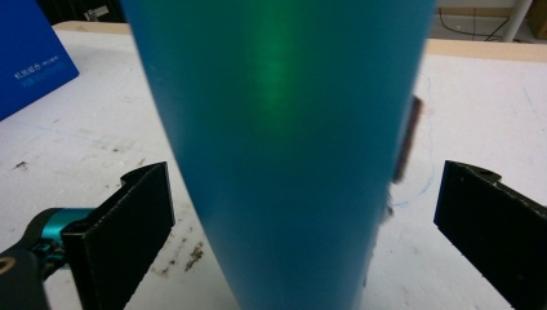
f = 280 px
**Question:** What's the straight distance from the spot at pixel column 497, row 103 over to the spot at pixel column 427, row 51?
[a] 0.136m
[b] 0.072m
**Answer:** [a]

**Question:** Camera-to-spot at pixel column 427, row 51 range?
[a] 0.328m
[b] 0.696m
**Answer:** [a]

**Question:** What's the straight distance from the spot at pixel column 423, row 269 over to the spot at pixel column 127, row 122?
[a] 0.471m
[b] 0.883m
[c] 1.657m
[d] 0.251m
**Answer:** [d]

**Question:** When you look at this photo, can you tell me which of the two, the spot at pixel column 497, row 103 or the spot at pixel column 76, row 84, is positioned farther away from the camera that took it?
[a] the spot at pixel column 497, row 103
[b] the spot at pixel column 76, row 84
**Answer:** [b]

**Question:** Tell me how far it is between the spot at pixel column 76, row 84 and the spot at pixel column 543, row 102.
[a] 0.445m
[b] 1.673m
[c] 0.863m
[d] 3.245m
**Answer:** [a]

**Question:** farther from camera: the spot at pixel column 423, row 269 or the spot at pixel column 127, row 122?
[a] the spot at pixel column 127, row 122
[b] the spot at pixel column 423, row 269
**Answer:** [a]

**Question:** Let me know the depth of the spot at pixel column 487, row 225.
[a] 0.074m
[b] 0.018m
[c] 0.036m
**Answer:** [a]

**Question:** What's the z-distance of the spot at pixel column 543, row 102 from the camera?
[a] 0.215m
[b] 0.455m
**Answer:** [a]

